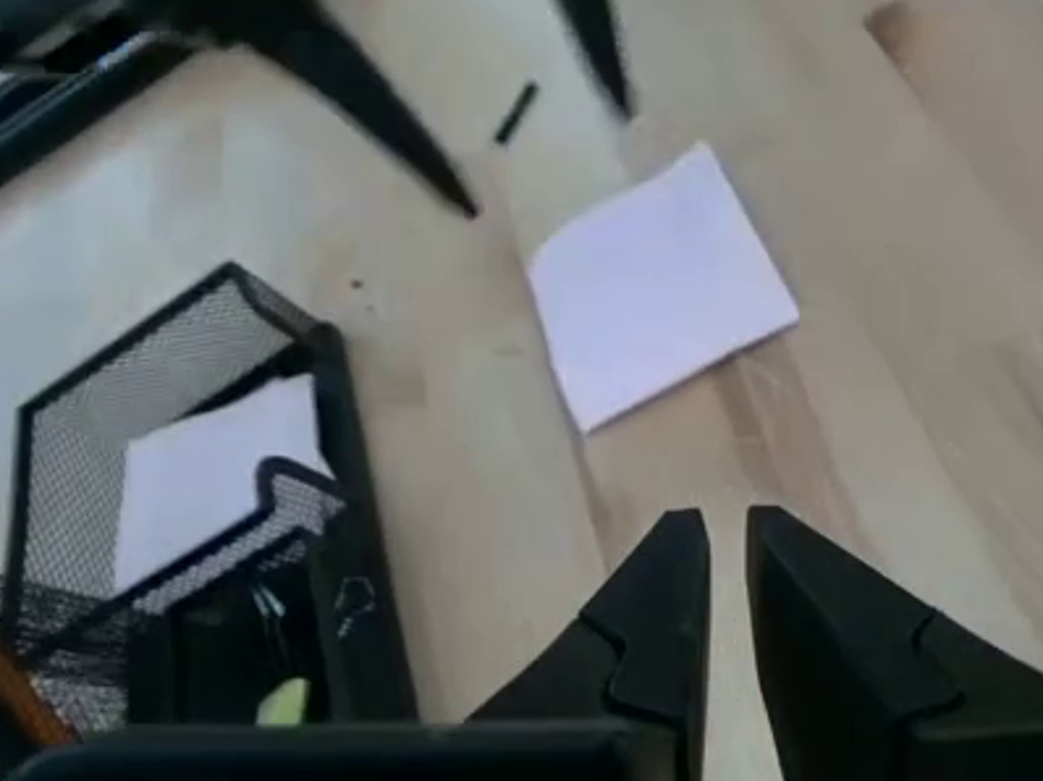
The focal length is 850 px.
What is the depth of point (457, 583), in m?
0.251
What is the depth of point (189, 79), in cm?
46.5
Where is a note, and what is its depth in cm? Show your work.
Location: (659, 286)
Endpoints: (547, 339), (753, 230)
Apparent size = √((753 − 547)² + (339 − 230)²) = 233 px
Real size ≈ 7.4 cm
Depth = focal length × real size ÷ apparent size = 850 × 7.4 ÷ 233 = 27.0 cm
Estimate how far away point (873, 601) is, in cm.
7.6
